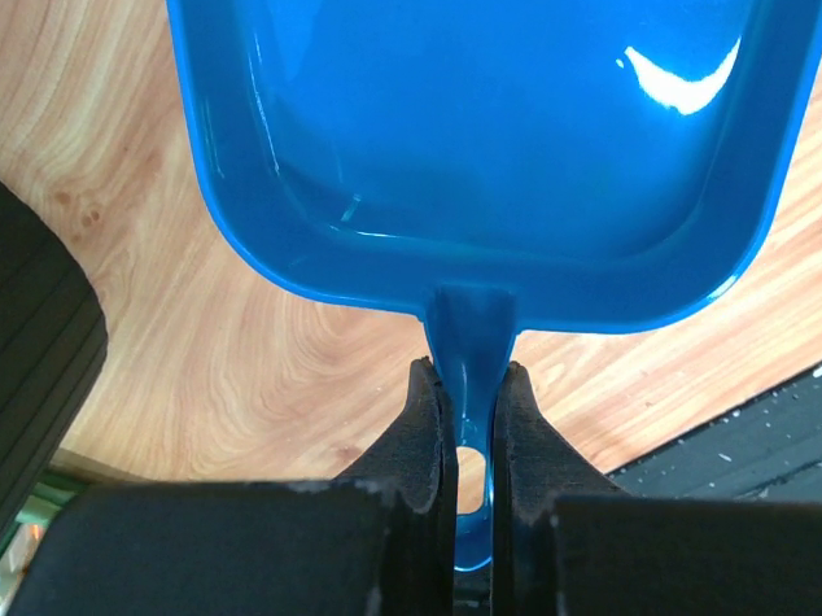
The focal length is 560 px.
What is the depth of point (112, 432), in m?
0.304
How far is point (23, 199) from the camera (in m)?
0.205
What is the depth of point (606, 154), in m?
0.121
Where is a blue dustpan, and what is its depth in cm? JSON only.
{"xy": [490, 162], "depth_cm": 12.4}
